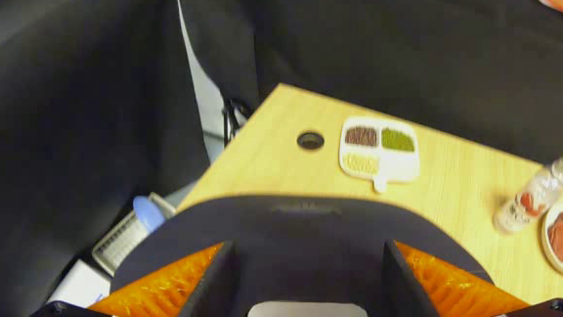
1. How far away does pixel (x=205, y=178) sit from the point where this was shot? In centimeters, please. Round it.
That's 63 cm.
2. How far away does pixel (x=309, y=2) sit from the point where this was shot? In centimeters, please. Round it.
That's 63 cm.
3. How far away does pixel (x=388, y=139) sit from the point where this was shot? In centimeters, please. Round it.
That's 65 cm.
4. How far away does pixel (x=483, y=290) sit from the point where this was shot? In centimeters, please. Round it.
That's 9 cm.
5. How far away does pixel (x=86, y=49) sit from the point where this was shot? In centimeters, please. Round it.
That's 62 cm.
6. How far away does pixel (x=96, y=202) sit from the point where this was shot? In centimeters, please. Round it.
That's 87 cm.
